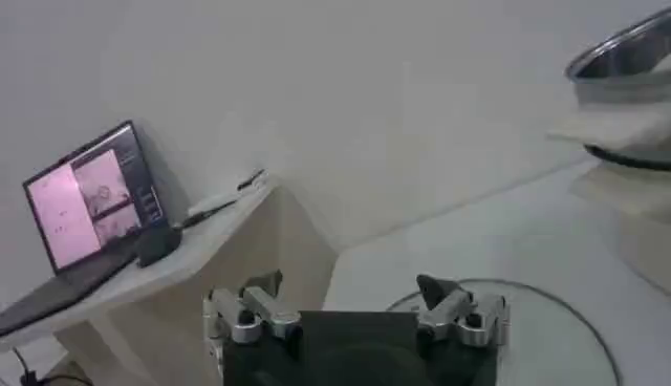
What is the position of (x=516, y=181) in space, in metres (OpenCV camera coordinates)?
(0.332, -0.029, 0.636)

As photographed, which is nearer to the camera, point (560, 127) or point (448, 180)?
point (560, 127)

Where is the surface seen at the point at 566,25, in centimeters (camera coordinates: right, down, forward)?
(36.6, -27.3, 54.6)

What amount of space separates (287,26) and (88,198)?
1.869 ft

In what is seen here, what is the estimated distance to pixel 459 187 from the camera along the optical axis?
659 mm

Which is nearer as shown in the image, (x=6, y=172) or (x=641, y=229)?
(x=641, y=229)

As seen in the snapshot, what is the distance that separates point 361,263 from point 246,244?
275mm

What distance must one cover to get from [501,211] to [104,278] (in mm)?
655

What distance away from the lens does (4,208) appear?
85.6 cm

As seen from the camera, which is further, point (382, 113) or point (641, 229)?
point (382, 113)

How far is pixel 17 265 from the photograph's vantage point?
0.92 metres

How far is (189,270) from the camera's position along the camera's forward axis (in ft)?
1.36

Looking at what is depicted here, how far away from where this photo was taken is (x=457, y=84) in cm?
60.2

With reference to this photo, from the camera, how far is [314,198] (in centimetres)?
71.6

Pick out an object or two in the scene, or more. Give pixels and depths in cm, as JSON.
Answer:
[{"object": "lit laptop", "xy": [88, 199], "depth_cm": 75.6}]

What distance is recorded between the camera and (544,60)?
1.861ft

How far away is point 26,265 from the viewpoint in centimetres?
91.2

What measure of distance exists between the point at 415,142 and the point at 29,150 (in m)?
0.86
